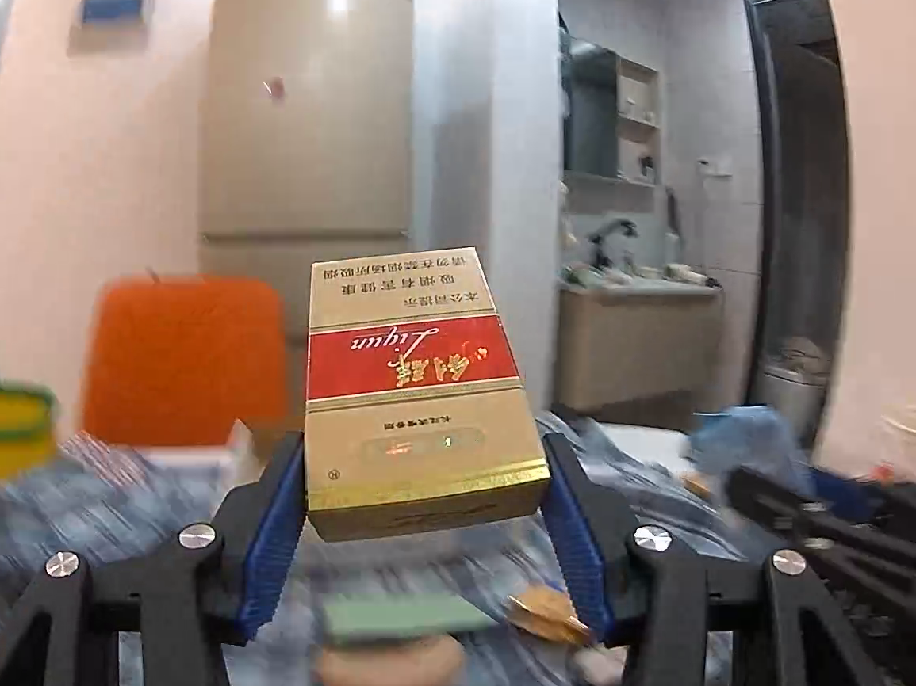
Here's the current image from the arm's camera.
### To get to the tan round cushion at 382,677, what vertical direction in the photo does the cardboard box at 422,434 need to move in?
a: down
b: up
a: down

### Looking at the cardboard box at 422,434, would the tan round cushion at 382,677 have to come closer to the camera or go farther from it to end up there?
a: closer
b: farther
a: closer

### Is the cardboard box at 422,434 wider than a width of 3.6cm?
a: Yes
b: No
a: Yes

